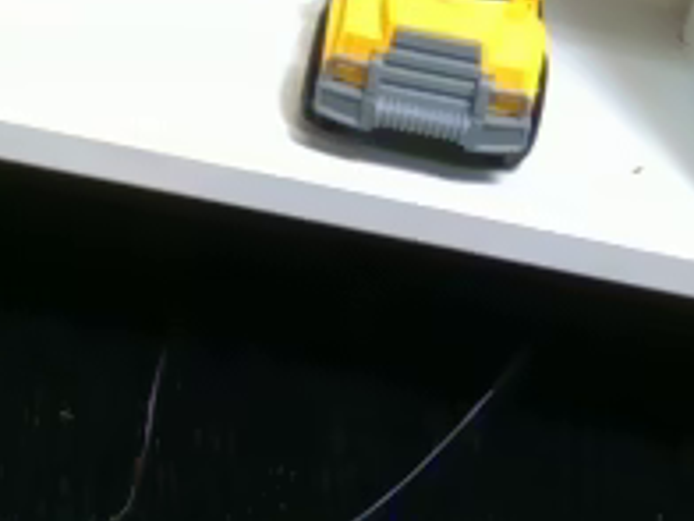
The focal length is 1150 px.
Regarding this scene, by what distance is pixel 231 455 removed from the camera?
34.7 cm

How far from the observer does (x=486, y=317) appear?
0.435m

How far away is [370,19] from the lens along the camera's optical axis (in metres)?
0.289

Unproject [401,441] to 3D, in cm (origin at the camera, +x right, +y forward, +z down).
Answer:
(1.8, 36.5, 5.8)

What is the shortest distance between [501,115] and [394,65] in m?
0.029

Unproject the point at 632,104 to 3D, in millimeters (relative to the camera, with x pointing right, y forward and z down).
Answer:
(92, 371, -50)

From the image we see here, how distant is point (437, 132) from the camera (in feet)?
0.953

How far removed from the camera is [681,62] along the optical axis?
40.8cm

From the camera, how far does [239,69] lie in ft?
1.133

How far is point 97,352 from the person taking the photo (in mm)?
379

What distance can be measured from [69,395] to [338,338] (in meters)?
0.098

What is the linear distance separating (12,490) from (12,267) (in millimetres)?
113

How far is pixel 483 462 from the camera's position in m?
0.363

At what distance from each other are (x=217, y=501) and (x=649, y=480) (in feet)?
0.466

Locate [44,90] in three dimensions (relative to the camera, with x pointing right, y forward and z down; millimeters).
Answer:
(-80, 314, -45)

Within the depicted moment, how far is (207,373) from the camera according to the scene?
0.378 m
